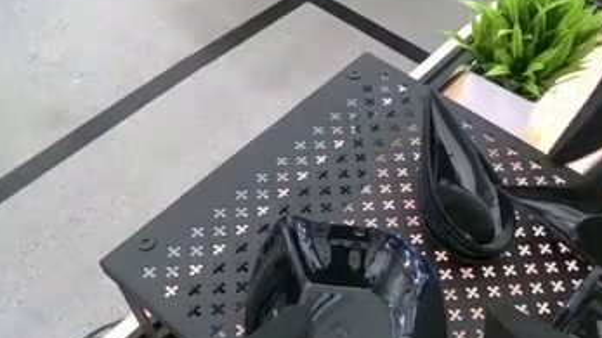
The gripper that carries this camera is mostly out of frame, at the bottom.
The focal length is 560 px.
How far does the hand need to go straight ahead to be even with the potted plant?
1. 34.8 cm
2. 18.4 cm
1
How far above or below the gripper's pointing line is the potted plant in the wrist camera image?
1. 5.7 cm down
2. 5.7 cm up
2
